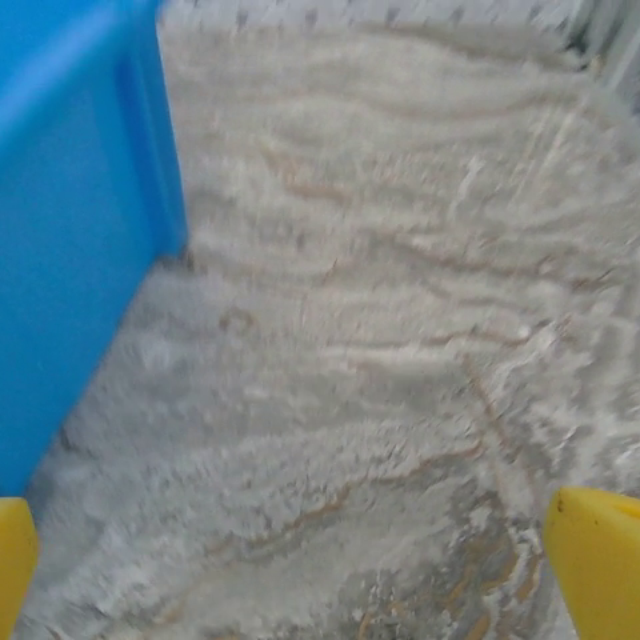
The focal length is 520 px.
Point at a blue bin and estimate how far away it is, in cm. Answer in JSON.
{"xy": [18, 216], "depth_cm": 13.8}
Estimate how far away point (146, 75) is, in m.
0.178
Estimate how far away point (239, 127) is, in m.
0.308
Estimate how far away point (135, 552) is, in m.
0.171
